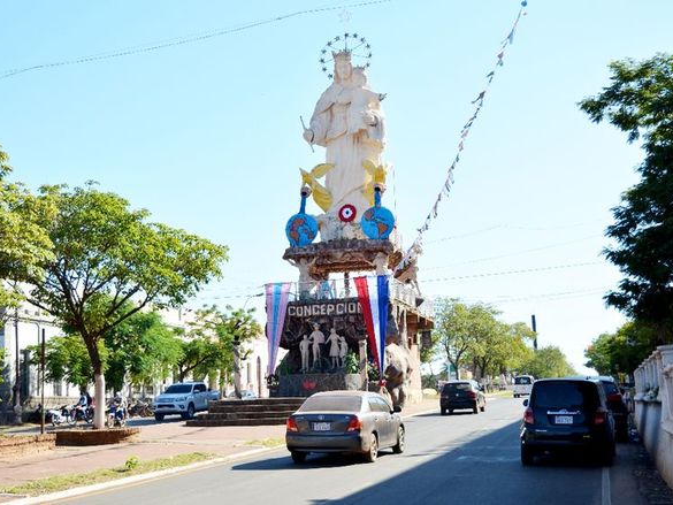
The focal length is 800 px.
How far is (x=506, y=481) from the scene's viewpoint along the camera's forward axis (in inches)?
506

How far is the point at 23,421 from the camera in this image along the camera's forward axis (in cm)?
4212

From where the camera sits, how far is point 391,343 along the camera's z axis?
1649 inches

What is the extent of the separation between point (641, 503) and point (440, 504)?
2.65 meters

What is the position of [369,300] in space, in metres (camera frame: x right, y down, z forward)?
(1.58, 2.29, 38.03)

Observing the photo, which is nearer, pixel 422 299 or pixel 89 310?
pixel 89 310

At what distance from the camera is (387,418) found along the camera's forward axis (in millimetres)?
17402

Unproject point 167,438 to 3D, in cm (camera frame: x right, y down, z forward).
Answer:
(-519, 572, 2461)

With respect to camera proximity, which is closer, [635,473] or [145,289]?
[635,473]

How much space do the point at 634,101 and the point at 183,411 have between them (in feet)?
95.2

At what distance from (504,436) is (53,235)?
13587 mm

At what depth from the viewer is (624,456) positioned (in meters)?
17.0

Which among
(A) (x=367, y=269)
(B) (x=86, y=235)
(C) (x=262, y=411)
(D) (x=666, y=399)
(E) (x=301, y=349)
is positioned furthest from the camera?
(A) (x=367, y=269)

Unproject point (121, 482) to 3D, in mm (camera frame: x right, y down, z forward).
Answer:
(-3714, 3972, 13849)

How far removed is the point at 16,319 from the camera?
3793cm

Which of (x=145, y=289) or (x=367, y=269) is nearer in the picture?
(x=145, y=289)

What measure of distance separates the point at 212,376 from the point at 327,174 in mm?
23488

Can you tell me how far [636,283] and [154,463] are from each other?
1081cm

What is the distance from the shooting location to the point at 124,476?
47.3 ft

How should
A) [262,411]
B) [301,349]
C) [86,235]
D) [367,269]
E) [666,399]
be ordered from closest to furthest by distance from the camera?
[666,399]
[86,235]
[262,411]
[301,349]
[367,269]

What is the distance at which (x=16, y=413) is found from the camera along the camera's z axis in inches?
1644

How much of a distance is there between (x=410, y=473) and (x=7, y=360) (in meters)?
35.7

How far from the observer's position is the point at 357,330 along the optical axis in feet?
129
